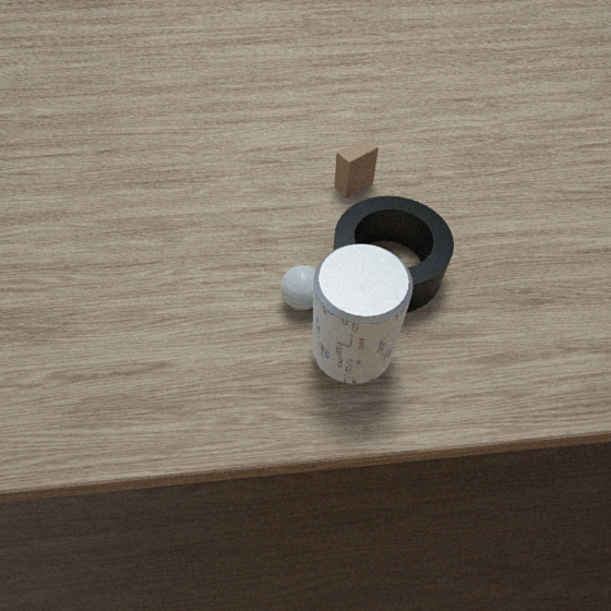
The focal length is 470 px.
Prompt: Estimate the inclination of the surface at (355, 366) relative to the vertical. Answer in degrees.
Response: 0

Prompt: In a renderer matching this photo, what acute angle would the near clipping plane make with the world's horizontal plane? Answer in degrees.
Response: 34

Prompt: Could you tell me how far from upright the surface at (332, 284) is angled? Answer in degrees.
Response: 90

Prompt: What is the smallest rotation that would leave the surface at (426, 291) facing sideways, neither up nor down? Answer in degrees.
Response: 1

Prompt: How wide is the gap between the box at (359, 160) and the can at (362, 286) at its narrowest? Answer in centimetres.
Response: 16

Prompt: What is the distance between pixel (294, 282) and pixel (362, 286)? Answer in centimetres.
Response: 10

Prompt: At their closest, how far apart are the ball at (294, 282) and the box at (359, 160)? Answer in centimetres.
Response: 13

